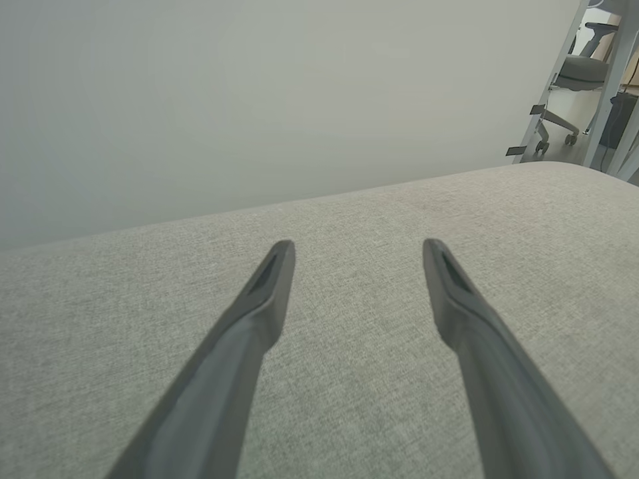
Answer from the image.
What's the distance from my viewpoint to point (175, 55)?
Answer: The estimated depth of point (175, 55) from the camera is 361 mm.
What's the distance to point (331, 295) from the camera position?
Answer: The camera is separated from point (331, 295) by 181 mm.
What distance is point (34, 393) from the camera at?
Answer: Point (34, 393) lies at roughly 128 mm from the camera.
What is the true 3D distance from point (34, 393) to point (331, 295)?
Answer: Straight-line distance, point (34, 393) to point (331, 295): 130 mm.
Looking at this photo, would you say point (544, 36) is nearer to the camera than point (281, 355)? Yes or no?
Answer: No
